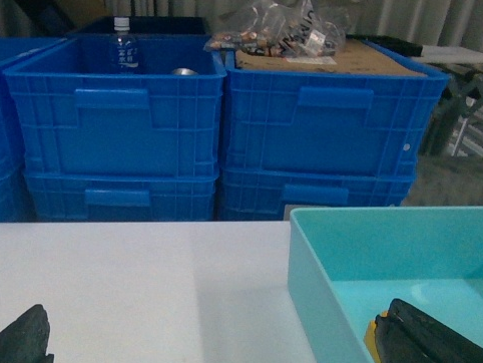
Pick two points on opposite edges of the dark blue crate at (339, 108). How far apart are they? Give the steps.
Physical size ≈ 30.7 cm
Opposite edges: (226, 102), (430, 113)
Size in the image = √((430 − 226)² + (113 − 102)²) = 204 px
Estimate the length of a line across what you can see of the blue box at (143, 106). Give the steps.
Physical size ≈ 29.4 cm
Opposite edges: (17, 105), (220, 107)
Size in the image = √((220 − 17)² + (107 − 105)²) = 203 px
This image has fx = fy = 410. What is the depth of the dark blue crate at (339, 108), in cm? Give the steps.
Depth = focal length × physical size / size in the image = 410 × 30.7 / 204 = 61.7 cm
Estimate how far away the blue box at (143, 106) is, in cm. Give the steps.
Depth = focal length × physical size / size in the image = 410 × 29.4 / 203 = 59.4 cm
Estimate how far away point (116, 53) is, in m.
0.85
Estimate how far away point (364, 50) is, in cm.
82.1
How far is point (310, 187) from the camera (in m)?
0.66
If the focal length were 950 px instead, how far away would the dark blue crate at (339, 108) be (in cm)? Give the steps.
Depth = focal length × physical size / size in the image = 950 × 30.7 / 204 = 143.0 cm
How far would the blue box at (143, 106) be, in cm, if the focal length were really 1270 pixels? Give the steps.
Depth = focal length × physical size / size in the image = 1270 × 29.4 / 203 = 183.9 cm
